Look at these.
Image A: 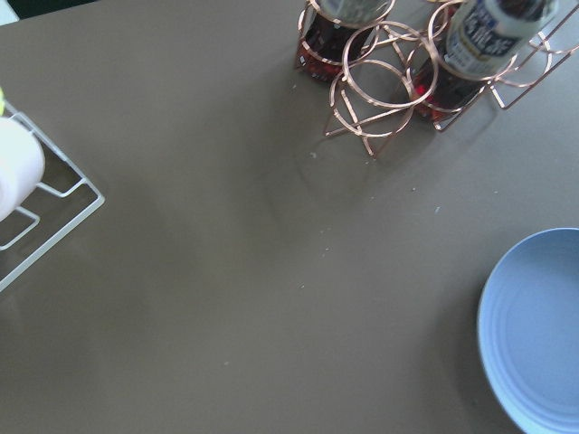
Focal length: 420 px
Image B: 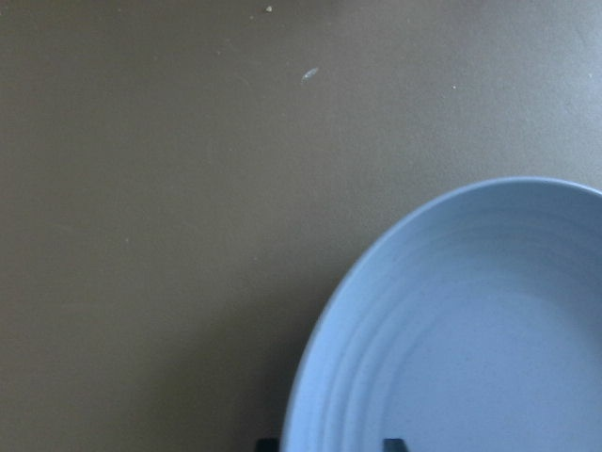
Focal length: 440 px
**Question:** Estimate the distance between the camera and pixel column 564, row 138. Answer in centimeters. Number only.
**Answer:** 22.9

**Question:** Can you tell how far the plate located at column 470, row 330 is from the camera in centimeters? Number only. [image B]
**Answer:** 18.9

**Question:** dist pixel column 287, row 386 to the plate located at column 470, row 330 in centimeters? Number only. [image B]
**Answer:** 8.3

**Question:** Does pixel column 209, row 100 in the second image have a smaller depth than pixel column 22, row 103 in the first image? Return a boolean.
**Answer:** True

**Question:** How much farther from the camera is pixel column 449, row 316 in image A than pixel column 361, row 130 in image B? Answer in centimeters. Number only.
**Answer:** 24.3

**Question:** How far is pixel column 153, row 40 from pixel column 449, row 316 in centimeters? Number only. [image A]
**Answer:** 44.9

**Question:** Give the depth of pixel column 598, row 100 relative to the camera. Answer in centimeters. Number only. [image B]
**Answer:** 24.1

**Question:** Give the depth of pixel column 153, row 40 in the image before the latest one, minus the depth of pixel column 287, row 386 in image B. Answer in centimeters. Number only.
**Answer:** 31.5

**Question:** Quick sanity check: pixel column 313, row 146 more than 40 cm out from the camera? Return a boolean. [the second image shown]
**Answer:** False

